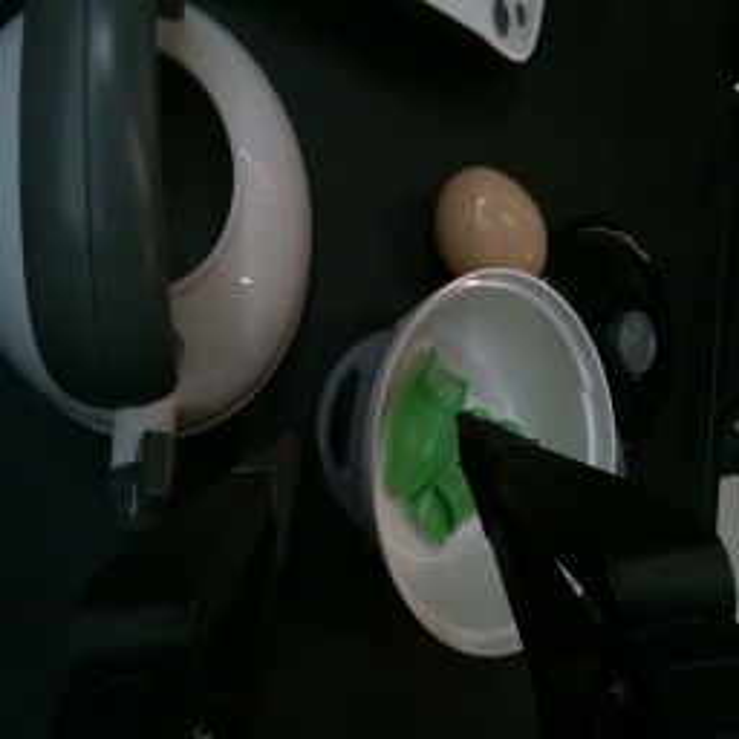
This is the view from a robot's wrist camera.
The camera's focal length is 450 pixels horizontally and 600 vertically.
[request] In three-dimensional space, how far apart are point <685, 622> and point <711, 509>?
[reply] Somewhere around 28.4 cm.
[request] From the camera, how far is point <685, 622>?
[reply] Roughly 7.2 cm from the viewpoint.
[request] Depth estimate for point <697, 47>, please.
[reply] About 29.7 cm.
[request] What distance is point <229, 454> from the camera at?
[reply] The depth is 18.7 cm.
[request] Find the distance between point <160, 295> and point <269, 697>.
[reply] approx 15.6 cm
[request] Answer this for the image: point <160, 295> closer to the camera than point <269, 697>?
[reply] yes
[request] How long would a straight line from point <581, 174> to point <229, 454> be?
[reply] It's about 22.3 cm.
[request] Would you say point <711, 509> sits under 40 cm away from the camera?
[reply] yes
